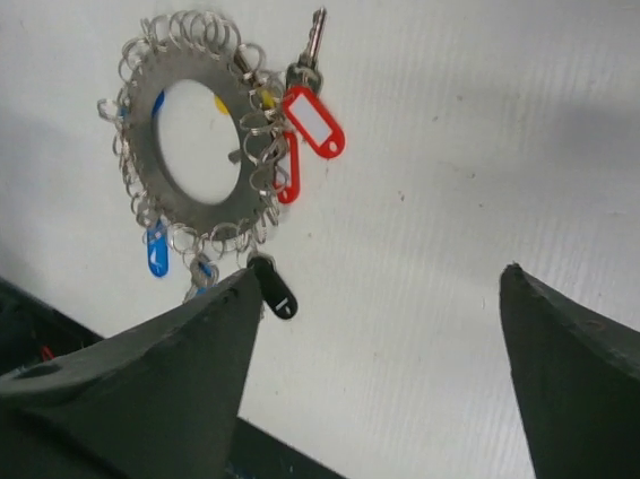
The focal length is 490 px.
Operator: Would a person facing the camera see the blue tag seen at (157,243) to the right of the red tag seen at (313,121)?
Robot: Yes
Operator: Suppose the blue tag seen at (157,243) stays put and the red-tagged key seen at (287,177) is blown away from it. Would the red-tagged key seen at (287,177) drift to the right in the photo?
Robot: Yes
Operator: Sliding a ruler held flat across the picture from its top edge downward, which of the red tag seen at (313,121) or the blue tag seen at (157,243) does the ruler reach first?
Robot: The red tag
